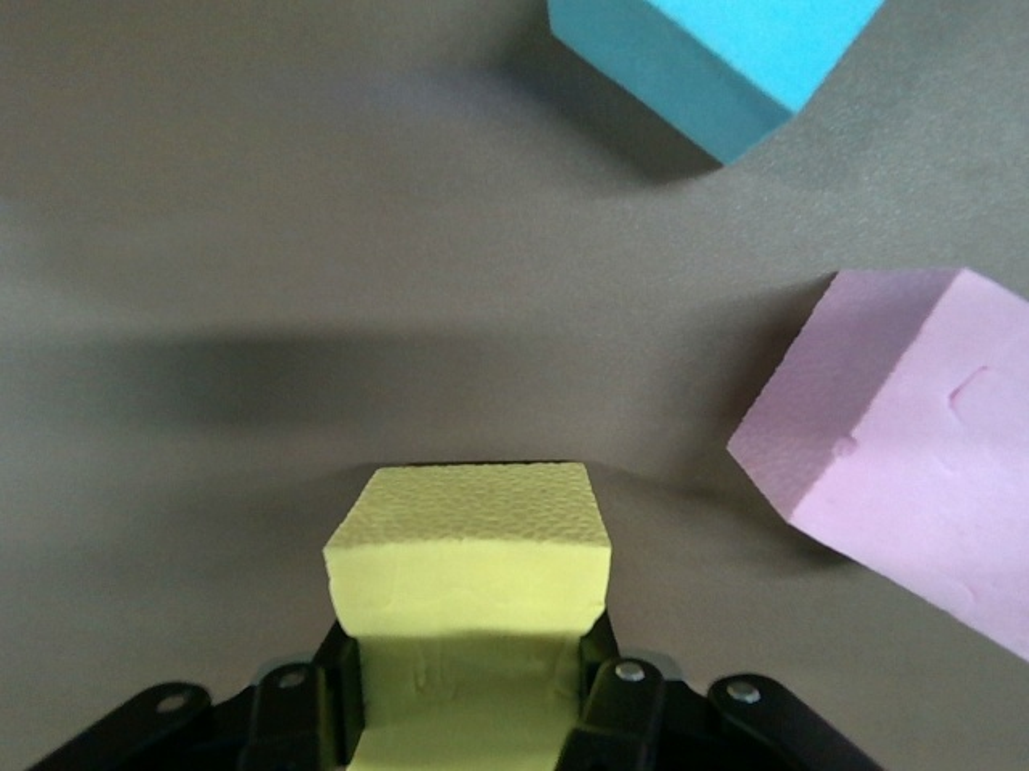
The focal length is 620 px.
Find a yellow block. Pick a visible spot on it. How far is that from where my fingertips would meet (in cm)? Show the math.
Where the fingertips would meet: at (477, 614), depth ≈ 16.4 cm
Yellow block: at (470, 569), depth ≈ 12.2 cm
Ahead = object depth − fingertip depth = 12.2 − 16.4 = -4.2 cm
Right of the fingertips ≈ 0.1 cm
Down from the fingertips ≈ -2.4 cm
Straight-line distance = √(ahead² + right² + down²) = √((-4.2)² + 0.1² + (-2.4)²) = 4.8 cm
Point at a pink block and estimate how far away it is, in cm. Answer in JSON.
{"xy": [885, 437], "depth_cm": 12.2}
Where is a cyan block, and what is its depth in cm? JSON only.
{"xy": [727, 68], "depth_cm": 11.5}
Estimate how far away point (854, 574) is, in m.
0.187
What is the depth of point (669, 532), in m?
0.190
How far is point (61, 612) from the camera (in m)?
0.217
